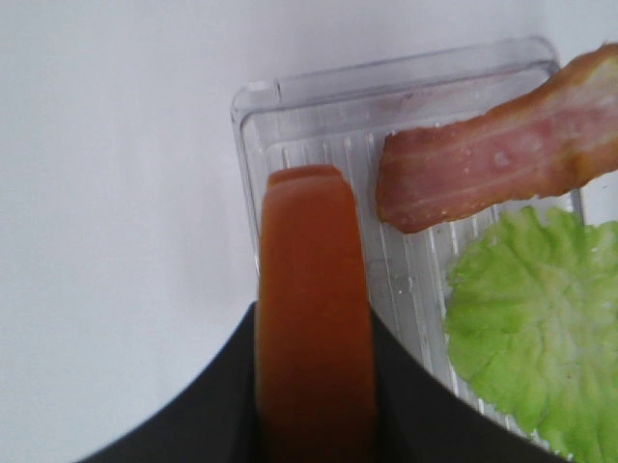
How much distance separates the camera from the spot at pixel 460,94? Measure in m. Maybe 0.236 metres.
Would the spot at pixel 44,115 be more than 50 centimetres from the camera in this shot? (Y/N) N
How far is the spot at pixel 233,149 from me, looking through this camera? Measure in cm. Its depth is about 24.0 centimetres.
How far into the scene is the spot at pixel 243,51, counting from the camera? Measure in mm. Somewhere near 239 millimetres.
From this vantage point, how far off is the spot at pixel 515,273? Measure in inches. Roughly 8.7 inches.
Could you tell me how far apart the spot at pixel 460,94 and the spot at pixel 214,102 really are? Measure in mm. Around 122 millimetres.
